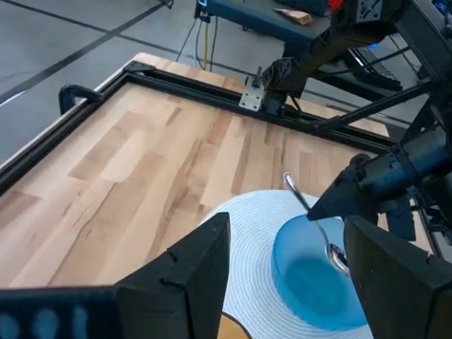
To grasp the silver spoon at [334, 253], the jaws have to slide right.
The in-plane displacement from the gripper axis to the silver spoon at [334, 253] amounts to 9 cm to the right and 20 cm down.
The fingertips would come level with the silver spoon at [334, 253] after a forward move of 28 cm.
